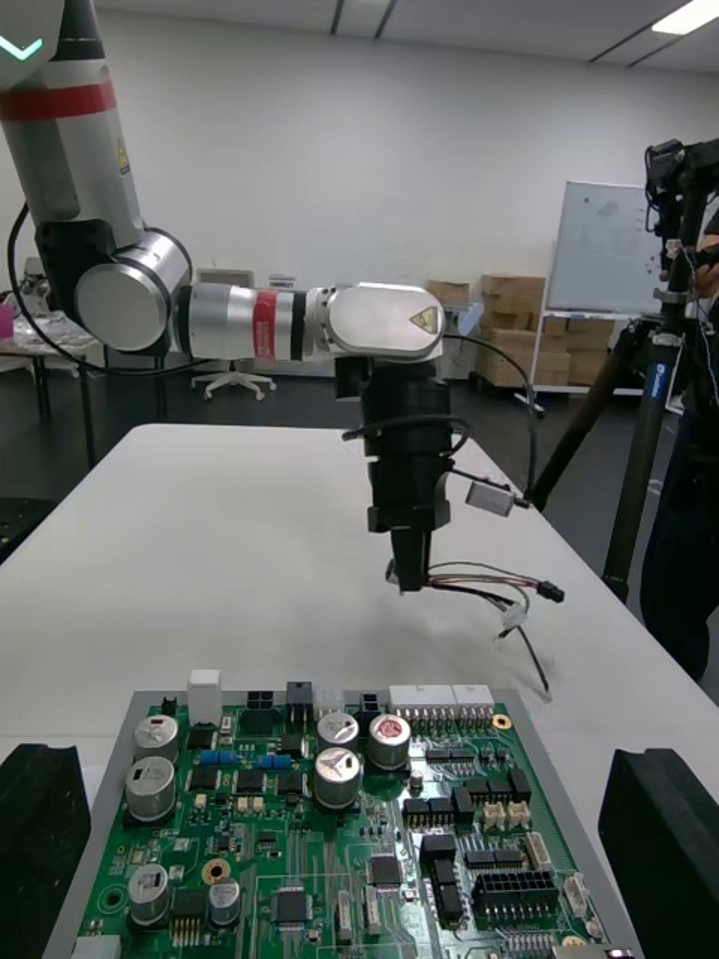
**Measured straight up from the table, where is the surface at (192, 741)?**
14.0 centimetres

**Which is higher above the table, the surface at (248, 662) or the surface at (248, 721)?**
The surface at (248, 721)

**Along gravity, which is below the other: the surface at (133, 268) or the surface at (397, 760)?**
The surface at (397, 760)

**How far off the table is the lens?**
33.7 centimetres

